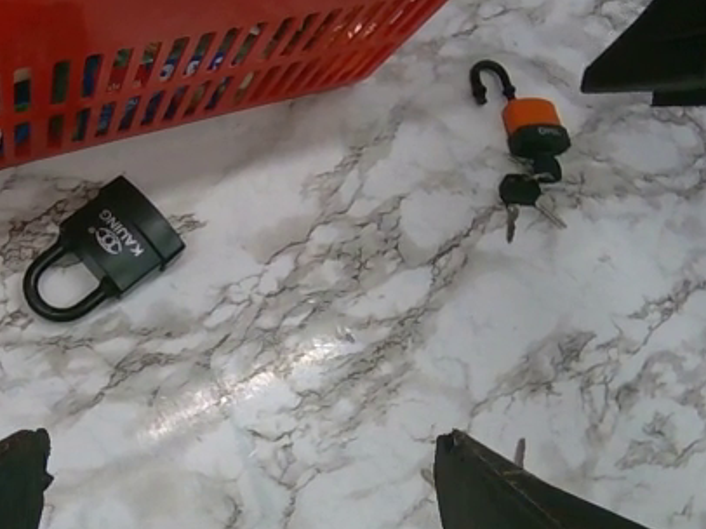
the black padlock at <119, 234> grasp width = 5.2 cm
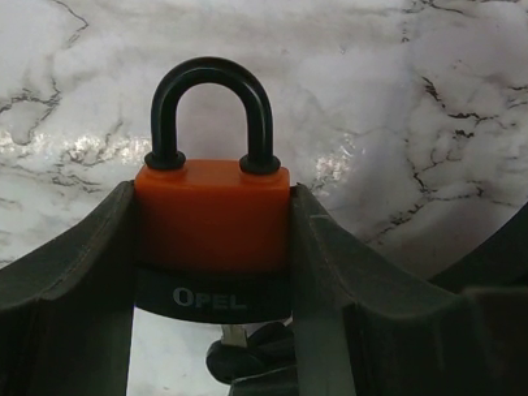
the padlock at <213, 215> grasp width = 4.0 cm
